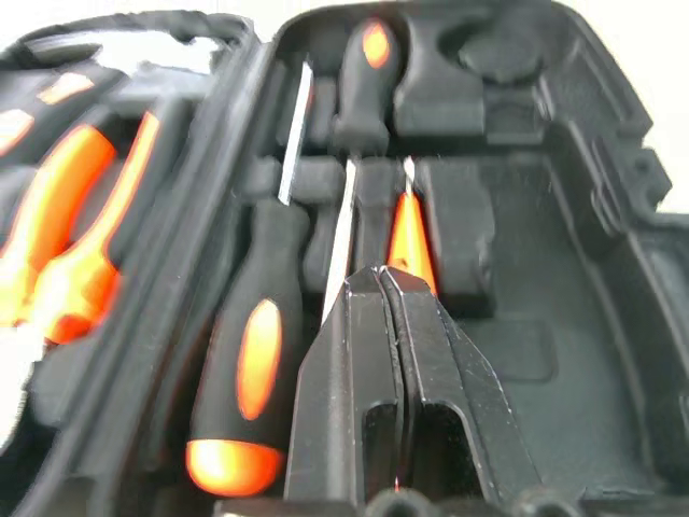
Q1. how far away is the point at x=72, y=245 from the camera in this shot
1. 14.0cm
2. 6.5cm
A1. 1

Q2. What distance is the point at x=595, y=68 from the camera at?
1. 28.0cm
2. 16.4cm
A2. 2

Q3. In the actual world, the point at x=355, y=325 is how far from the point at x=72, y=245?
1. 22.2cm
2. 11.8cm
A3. 2

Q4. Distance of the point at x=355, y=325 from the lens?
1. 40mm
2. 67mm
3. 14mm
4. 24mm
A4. 2

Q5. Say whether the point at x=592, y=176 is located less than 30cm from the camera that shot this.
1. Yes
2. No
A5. 1

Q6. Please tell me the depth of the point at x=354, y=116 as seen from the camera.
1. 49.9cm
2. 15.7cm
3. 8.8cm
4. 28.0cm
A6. 2

